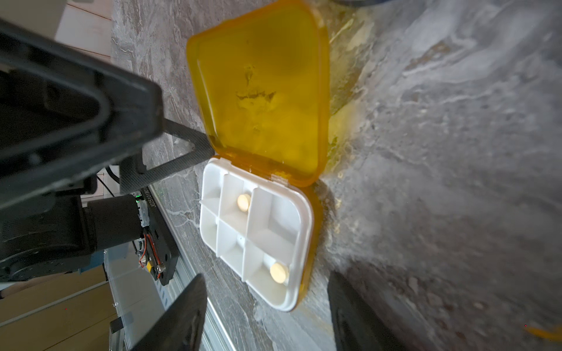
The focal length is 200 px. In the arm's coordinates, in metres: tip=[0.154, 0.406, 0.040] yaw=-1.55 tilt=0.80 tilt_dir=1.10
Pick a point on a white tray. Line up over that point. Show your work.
White tray: pixel (258, 225)
Going straight down, the gripper lands at: (288, 272)
Gap right in the picture ≈ -0.024 m
Gap up in the picture ≈ 0.018 m
Picture right, in the arm's axes = (cos(yaw), sin(yaw)) = (cos(-1.55), sin(-1.55)) = (0.021, -1.000)
Picture up, in the arm's axes = (-sin(yaw), cos(yaw)) = (1.000, 0.021)
Move = gap right * picture right + gap up * picture up = -0.024 * (0.021, -1.000) + 0.018 * (1.000, 0.021) = (0.017, 0.024) m
New position = tip + move = (0.154, 0.406) + (0.017, 0.024) = (0.171, 0.430) m
Length of the move = sqrt(0.017^2 + 0.024^2) = 0.029 m
Lined up to begin with (within 0.02 m)? 0.029 >= 0.02, so no
